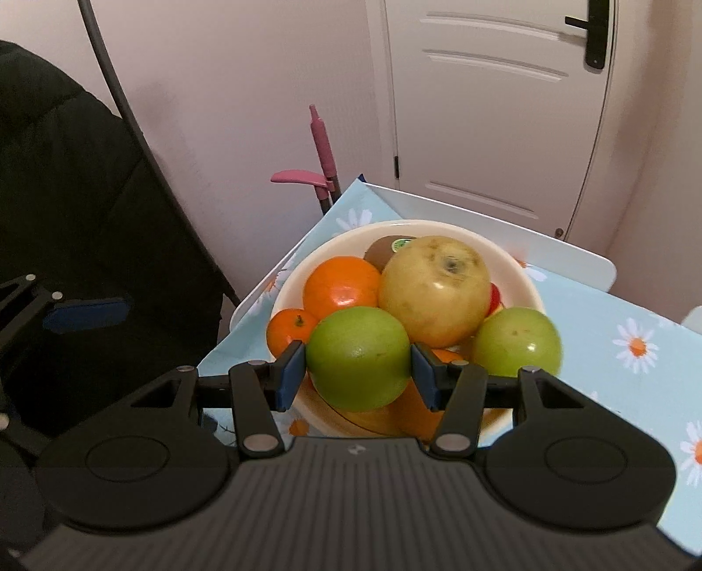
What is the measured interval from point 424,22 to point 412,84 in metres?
0.251

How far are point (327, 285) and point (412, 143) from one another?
1.153m

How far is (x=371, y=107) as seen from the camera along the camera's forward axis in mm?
1138

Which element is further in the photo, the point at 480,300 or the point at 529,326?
the point at 480,300

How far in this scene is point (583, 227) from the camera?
1033 millimetres

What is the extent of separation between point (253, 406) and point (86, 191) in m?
0.416

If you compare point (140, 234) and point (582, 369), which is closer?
point (582, 369)

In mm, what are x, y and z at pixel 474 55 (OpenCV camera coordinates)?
(386, -690, 840)

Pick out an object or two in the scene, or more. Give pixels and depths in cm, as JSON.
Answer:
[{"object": "bowl", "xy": [522, 281], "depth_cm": 23.0}, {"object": "green apple", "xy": [358, 356], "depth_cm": 12.3}]

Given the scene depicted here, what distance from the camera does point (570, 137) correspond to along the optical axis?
84.1 centimetres

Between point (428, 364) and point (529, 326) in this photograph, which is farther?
point (529, 326)

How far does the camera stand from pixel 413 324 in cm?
18.3

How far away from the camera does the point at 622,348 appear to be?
0.205 meters

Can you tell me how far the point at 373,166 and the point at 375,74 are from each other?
391 millimetres

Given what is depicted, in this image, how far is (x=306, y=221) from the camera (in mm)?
1053

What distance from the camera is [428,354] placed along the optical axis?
0.118 m

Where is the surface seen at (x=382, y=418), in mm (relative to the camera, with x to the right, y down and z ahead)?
(17, 94, 191)

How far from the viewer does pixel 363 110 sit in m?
1.104
